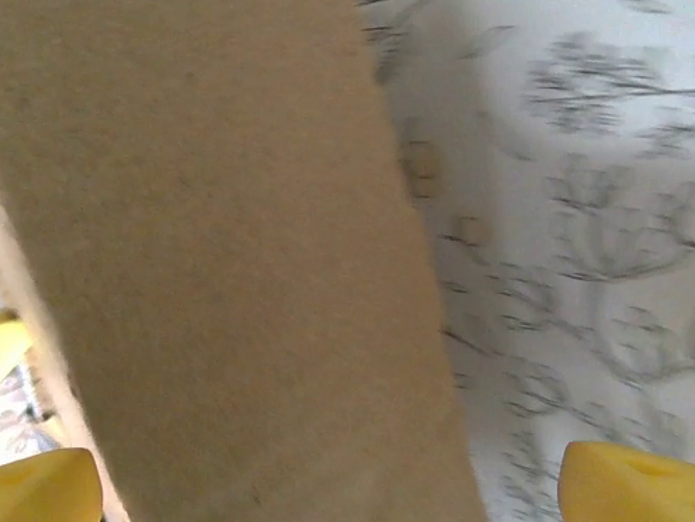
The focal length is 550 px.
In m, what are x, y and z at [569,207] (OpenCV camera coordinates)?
(0.043, -0.010, 0.108)

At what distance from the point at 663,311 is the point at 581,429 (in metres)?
0.035

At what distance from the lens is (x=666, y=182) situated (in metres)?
0.095

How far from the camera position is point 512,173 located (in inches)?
4.50

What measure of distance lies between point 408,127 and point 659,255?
0.193 feet

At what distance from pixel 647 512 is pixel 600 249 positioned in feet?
0.165

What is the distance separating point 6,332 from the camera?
0.948 feet

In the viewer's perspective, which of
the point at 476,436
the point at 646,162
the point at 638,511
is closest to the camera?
the point at 638,511

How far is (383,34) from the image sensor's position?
125 mm

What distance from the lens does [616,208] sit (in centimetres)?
10.2

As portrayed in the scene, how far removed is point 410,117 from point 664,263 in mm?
61

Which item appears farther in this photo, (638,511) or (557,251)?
(557,251)

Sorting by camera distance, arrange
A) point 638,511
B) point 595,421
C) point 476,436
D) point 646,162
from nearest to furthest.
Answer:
point 638,511 < point 646,162 < point 595,421 < point 476,436

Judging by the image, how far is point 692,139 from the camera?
3.56 inches

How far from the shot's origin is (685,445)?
0.108 m

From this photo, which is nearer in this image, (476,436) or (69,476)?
(69,476)

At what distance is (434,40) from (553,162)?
0.119ft

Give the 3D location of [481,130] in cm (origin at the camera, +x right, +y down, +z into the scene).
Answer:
(2.8, -2.7, 11.6)

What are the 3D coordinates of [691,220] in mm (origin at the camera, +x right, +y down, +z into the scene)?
(58, -7, 94)

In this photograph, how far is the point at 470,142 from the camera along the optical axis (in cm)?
11.9

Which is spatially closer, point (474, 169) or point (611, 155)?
point (611, 155)

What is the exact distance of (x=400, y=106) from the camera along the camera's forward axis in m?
0.129
